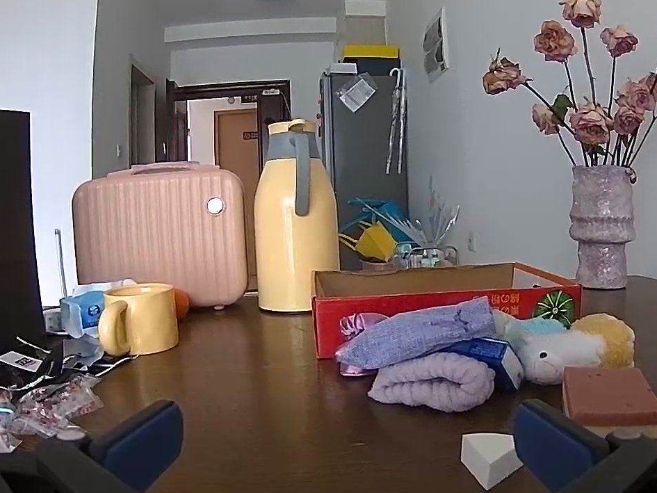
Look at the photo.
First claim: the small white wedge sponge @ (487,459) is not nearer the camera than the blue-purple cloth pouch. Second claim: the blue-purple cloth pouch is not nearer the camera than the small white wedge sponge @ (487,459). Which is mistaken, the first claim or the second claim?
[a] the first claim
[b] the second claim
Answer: a
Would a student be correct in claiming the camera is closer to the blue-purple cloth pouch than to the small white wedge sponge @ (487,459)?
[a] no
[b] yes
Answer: a
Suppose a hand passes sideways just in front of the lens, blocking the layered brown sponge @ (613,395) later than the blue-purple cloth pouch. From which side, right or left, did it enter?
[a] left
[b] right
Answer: a
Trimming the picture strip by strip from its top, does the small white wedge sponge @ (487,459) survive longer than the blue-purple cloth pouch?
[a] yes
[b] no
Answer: a
